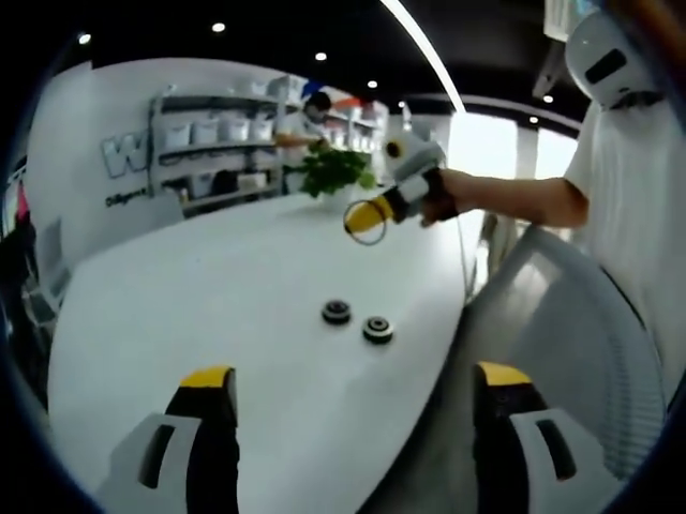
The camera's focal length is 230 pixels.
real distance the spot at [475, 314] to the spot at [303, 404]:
12 inches
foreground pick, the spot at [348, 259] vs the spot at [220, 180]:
the spot at [348, 259]
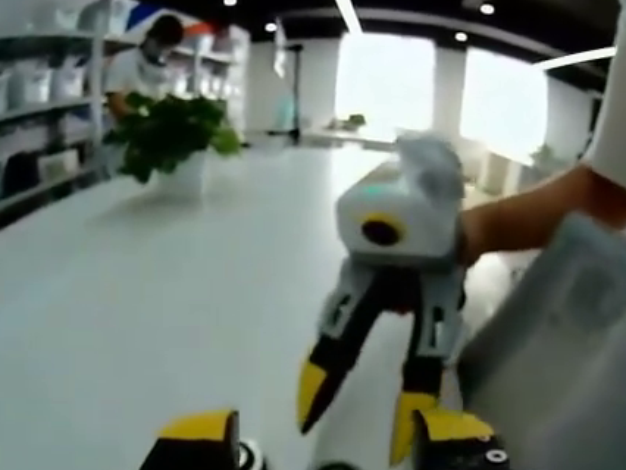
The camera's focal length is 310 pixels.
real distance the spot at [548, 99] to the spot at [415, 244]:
236 inches
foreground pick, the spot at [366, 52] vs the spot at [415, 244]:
the spot at [415, 244]
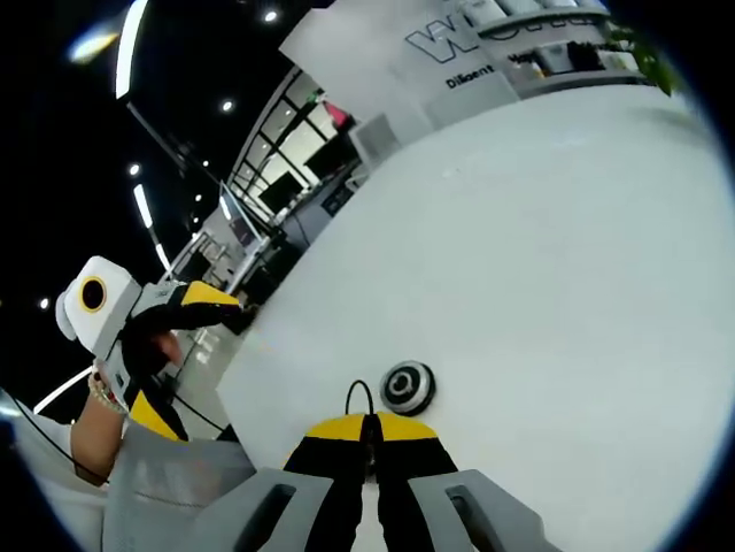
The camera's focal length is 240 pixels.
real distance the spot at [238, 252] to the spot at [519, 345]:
197 inches
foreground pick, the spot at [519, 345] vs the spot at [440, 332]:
the spot at [519, 345]
